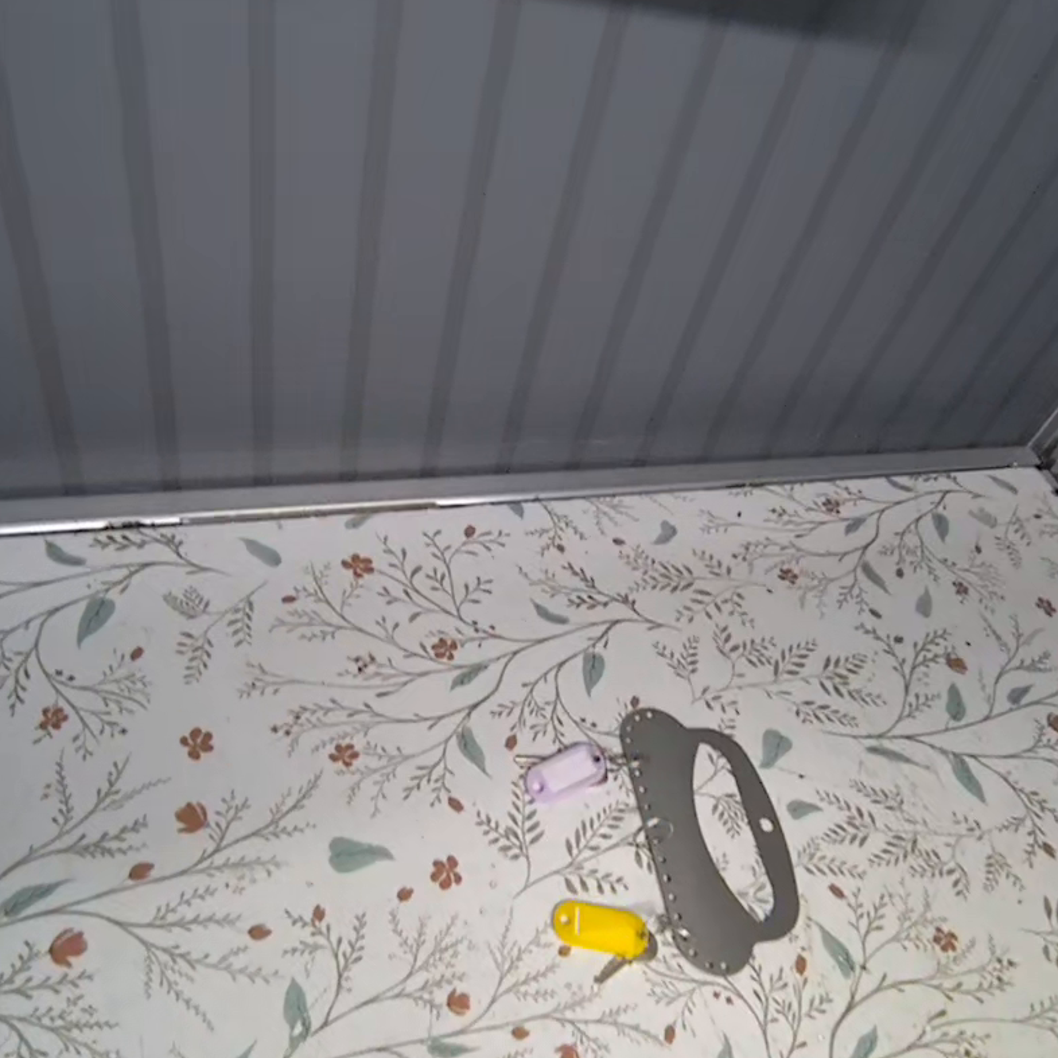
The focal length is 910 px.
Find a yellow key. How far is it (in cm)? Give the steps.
Position in the image: (601, 922)
Opposite edges: (553, 919), (651, 940)
Apparent size = sqrt((651 - 553)**2 + (940 - 919)**2) = 100 px
True size ~ 5.1 cm
Distance from the camera = focal length * true size / apparent size = 910 * 5.1 / 100 = 46.4 cm
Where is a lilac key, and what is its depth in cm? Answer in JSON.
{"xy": [568, 771], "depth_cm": 49.7}
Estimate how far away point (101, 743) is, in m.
0.45
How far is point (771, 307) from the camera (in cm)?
62.1
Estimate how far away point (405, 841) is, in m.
0.46
